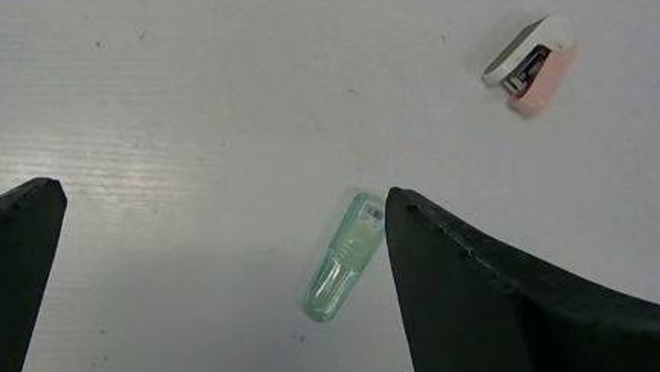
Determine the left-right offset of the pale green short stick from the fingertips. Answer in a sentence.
The lateral offset of the pale green short stick from the gripper fingertips is 6.7 cm to the right.
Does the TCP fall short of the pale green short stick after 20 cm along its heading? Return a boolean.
False
